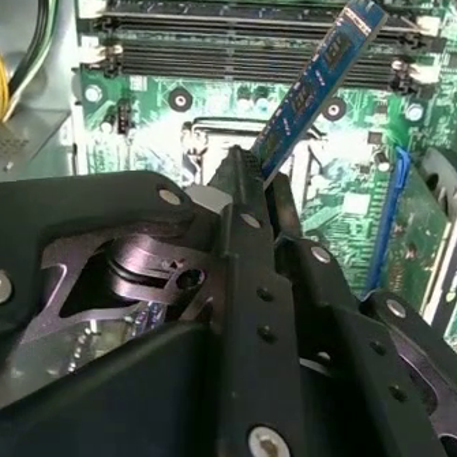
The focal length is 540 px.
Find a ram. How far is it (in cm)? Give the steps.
Position in the image: (325, 89)
Opposite edges: (262, 167), (373, 0)
Size in the image = sqrt((373 - 262)^2 + (167 - 0)^2) = 201 px
Actual size: about 5.5 cm
Depth = focal length * actual size / size in the image = 540 * 5.5 / 201 = 14.8 cm
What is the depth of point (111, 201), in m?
0.104
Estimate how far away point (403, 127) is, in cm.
26.6
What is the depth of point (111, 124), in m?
0.274
